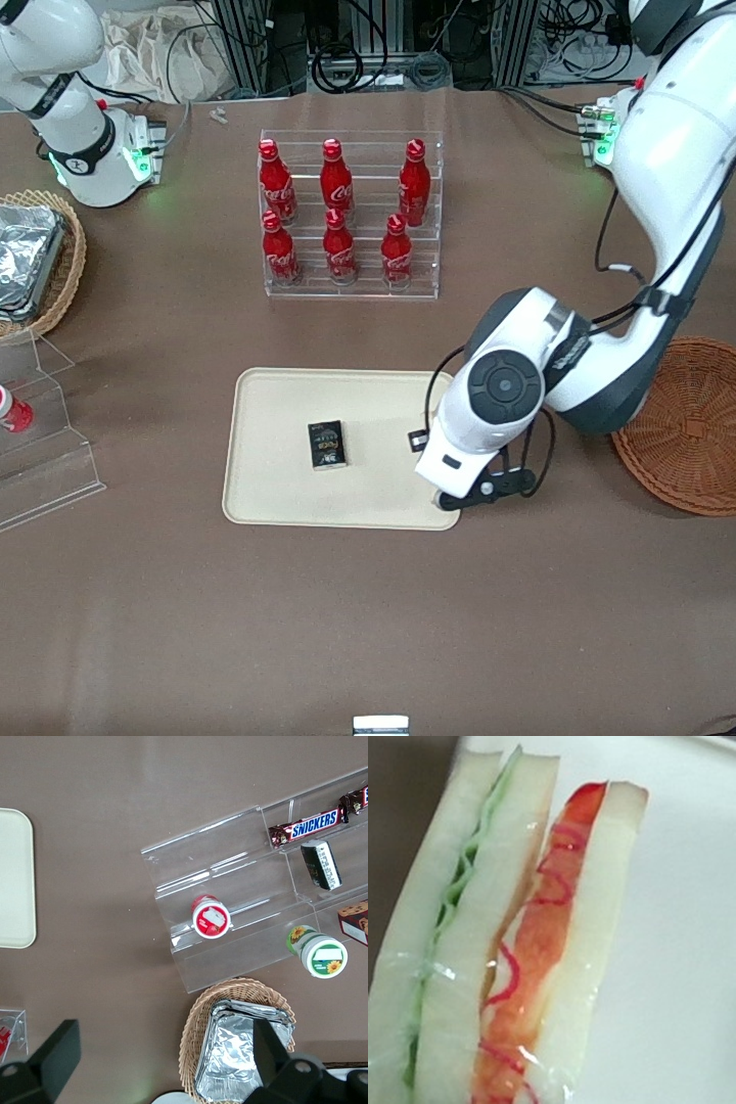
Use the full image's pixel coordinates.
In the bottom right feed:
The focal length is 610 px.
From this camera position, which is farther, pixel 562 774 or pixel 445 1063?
pixel 562 774

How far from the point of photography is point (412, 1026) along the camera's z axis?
116 mm

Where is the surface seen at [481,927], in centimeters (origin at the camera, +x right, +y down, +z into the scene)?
(-1.4, 0.1, 12.2)

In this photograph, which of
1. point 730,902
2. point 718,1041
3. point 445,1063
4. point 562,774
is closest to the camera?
point 445,1063

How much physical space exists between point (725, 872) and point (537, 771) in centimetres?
15.7

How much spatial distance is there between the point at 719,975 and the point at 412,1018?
0.20 m

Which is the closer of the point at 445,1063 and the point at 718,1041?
the point at 445,1063

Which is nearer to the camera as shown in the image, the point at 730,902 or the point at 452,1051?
the point at 452,1051

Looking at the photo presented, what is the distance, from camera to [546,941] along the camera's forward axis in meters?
0.12

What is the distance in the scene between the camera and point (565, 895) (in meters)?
0.12

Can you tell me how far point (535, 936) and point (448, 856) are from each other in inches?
1.08

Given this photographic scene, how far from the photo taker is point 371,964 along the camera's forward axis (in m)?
0.27

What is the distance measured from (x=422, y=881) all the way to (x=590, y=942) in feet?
0.12

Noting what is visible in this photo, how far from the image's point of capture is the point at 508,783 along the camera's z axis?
0.451ft

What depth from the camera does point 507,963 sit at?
119 millimetres

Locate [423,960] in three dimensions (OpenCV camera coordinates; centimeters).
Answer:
(-2.5, 0.8, 12.0)

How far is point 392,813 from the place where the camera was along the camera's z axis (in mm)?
251

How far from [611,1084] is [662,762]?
156 millimetres

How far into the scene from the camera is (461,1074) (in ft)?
0.37

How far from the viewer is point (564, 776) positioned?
25.2cm

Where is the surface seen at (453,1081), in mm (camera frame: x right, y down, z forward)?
(-18, 29, 111)

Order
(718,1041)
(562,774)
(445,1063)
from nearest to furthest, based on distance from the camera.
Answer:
(445,1063), (562,774), (718,1041)

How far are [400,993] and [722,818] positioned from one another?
18.9 centimetres
